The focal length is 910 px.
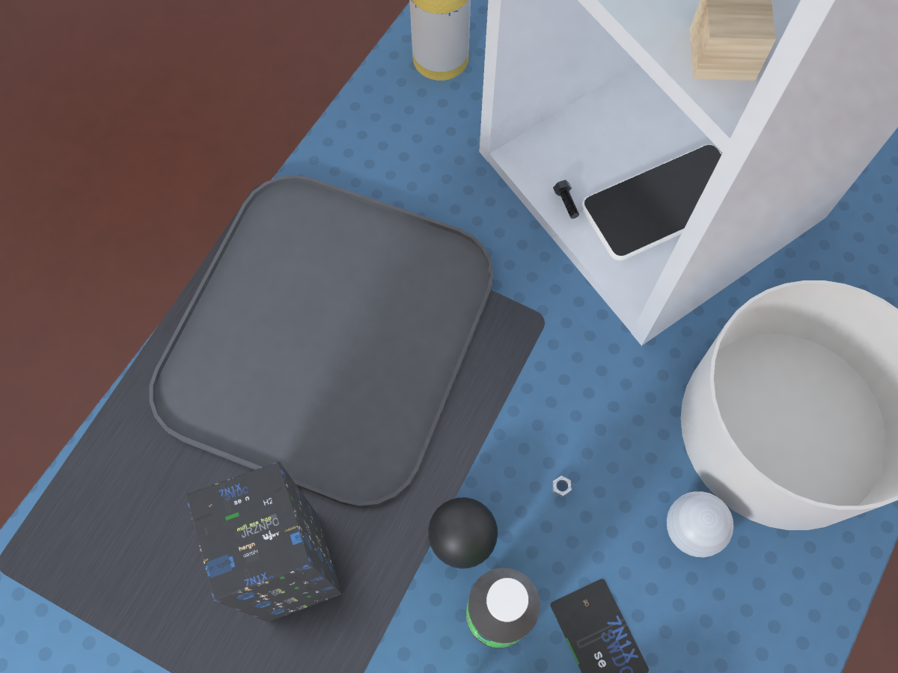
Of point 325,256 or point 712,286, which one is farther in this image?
point 325,256

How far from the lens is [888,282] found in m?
0.92

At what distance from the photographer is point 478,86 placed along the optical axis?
1.00m

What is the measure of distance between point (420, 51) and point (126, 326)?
903 mm

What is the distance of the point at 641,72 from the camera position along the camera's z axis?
990 millimetres

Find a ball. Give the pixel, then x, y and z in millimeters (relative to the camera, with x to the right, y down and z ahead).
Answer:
(462, 532), at (12, 165, 764)

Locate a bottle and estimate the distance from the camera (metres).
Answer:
[502, 608], 0.662 metres

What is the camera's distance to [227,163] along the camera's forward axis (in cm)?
175.5

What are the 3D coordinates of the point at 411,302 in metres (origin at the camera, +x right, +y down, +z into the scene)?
(-0.038, -0.034, 0.904)

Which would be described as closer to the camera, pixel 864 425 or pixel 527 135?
pixel 864 425

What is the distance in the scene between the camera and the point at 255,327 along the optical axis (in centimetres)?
89.4

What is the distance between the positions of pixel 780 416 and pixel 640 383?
134mm

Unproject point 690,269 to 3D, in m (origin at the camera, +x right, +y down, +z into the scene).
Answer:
(0.198, -0.055, 0.745)

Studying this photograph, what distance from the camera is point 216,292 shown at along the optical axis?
0.91 m

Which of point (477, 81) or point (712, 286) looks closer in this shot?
point (712, 286)

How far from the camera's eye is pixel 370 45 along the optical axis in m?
1.86

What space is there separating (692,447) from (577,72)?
39.3 centimetres

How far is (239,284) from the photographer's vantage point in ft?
2.99

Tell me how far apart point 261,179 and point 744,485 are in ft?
4.03
